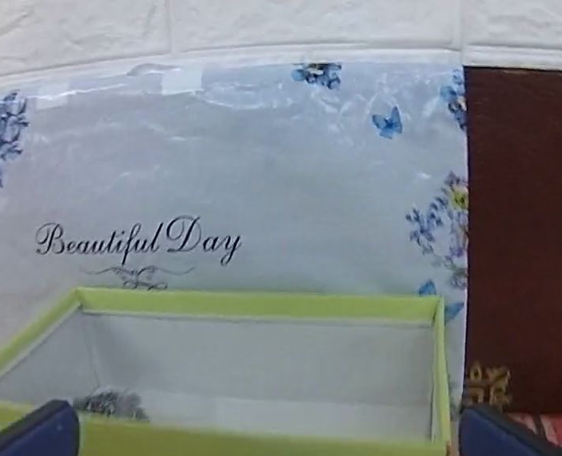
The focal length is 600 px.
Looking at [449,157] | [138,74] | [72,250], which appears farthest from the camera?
[72,250]

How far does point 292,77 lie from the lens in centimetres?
37.2

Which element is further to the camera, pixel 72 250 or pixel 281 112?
pixel 72 250

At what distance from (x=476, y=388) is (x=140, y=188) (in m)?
0.279

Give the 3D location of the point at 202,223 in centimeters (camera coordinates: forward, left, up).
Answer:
(40.9, 5.4, 0.4)

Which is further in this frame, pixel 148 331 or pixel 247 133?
pixel 148 331

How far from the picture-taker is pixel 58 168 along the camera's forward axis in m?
0.423

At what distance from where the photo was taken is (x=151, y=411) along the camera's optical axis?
42.3 cm

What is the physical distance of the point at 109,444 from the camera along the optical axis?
277mm

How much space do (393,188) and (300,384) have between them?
0.504 ft

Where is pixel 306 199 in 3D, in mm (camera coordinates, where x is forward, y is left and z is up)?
(388, -17, 19)

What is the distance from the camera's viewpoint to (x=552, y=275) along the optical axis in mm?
364

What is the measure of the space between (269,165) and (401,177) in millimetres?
86

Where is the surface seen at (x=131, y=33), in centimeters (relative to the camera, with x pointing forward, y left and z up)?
(40.9, 10.8, 14.3)

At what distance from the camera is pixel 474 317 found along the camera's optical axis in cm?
38.5

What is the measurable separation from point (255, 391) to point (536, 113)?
0.275m

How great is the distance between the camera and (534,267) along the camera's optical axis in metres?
0.366

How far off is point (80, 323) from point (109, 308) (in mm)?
28

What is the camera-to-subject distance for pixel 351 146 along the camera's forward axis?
37.2 centimetres

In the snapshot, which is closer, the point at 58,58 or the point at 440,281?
the point at 440,281

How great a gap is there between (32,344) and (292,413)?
19.0cm

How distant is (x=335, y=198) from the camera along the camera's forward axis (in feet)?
1.258

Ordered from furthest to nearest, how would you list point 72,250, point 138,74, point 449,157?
point 72,250
point 138,74
point 449,157
